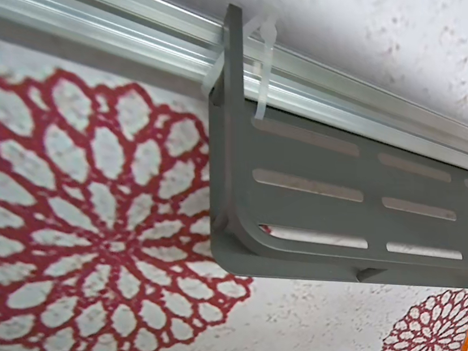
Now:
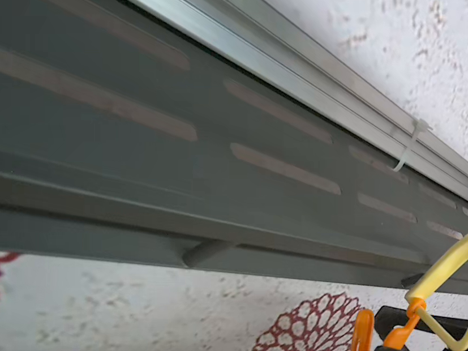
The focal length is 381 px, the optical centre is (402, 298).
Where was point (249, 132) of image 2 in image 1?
[393, 187]
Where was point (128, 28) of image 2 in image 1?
[326, 137]
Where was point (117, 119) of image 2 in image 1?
[322, 197]
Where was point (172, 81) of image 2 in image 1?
[349, 165]
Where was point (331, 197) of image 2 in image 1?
[449, 224]
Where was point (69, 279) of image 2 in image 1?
[283, 282]
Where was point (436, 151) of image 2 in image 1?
out of view
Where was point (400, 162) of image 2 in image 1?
out of view
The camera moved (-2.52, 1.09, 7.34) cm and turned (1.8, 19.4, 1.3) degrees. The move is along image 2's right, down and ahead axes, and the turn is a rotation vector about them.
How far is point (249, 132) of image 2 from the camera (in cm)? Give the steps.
Same point in image 1: (393, 187)
Lens distortion: small, but non-square pixels can throw off triangulation
Depth by eye: about 19.0 cm
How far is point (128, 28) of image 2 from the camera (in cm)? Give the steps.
Same point in image 1: (326, 137)
Lens distortion: small, but non-square pixels can throw off triangulation
Depth by eye: about 15.3 cm
